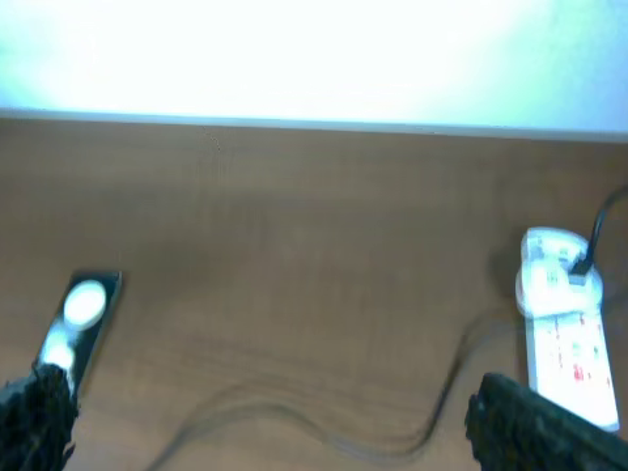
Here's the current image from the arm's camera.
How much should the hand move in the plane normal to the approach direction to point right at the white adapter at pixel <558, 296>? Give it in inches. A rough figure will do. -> You'd move 11 inches to the right and 6 inches down.
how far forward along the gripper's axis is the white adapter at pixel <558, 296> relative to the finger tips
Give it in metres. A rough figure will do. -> About 0.27 metres.
